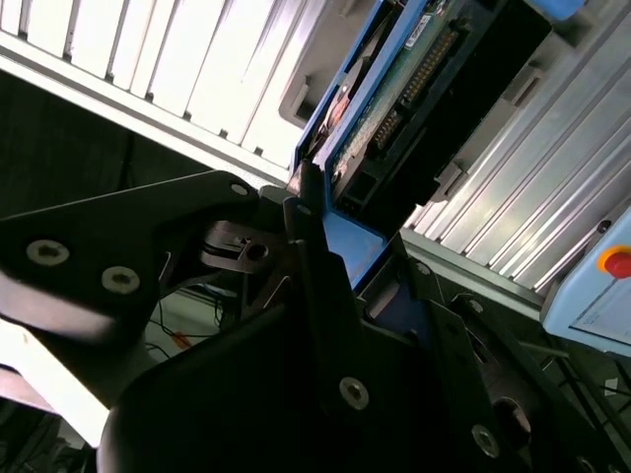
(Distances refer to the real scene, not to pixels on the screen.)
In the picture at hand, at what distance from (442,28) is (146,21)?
33.3cm

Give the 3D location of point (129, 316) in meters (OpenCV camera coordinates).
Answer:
(-0.031, 0.014, 0.065)

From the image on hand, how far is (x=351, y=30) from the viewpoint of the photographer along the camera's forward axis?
348 millimetres

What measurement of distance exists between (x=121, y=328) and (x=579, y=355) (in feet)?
6.859

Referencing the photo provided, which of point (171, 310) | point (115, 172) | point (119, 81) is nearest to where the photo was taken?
point (119, 81)

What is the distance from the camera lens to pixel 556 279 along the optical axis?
0.482 m

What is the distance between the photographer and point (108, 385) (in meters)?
0.064

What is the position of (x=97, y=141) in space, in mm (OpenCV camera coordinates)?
(-693, -296, 1235)

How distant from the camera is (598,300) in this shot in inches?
18.57

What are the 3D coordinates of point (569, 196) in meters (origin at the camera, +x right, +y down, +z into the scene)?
(0.292, -0.043, 0.442)

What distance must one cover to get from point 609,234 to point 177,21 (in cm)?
49.3

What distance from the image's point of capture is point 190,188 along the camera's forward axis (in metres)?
0.099

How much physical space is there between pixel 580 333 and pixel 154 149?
120.9 cm

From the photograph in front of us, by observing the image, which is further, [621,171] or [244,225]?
[621,171]

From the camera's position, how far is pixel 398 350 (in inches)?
3.53

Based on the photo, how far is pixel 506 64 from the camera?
0.368 feet

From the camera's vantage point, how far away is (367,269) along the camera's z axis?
14.1 cm

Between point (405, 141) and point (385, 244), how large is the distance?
0.118 ft

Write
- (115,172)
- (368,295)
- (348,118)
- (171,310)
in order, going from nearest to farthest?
(368,295)
(348,118)
(115,172)
(171,310)

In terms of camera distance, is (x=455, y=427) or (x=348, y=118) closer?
(x=455, y=427)

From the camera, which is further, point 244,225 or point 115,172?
point 115,172

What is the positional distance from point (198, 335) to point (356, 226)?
57.59 inches

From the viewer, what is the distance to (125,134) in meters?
1.223
